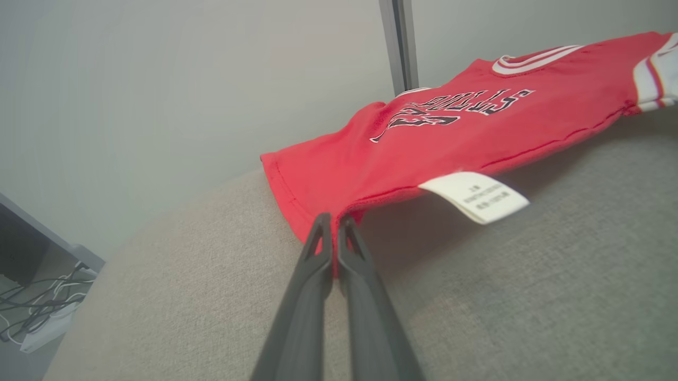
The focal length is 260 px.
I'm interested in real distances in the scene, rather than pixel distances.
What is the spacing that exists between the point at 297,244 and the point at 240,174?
1.628 ft

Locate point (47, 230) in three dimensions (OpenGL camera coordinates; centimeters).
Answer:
(-71.6, -11.5, -60.9)

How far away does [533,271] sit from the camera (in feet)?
0.497

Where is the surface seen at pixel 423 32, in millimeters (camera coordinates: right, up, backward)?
(195, 348, -595)

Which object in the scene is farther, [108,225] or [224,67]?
[108,225]

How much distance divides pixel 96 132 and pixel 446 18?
2.611ft

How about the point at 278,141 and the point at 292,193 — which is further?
the point at 278,141

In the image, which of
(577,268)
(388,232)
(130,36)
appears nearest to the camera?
(577,268)

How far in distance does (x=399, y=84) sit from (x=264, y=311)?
61.1 cm

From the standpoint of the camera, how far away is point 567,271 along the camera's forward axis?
146mm

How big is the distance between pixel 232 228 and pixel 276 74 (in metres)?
0.396

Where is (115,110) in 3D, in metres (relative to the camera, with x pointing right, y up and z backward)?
(-0.448, 0.149, -0.511)

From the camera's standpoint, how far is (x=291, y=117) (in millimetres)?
622

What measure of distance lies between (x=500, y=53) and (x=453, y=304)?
739 millimetres

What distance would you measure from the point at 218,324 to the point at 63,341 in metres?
0.222

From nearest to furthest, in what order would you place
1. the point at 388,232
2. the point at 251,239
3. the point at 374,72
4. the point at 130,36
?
the point at 388,232 < the point at 251,239 < the point at 130,36 < the point at 374,72

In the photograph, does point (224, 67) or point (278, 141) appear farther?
point (278, 141)

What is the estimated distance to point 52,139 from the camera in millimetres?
503

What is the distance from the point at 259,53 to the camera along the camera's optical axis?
0.530 meters

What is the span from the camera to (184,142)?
0.587m

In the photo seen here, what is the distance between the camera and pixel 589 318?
0.420ft

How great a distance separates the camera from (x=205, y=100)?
0.551 meters

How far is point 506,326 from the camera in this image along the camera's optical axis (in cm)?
13.7
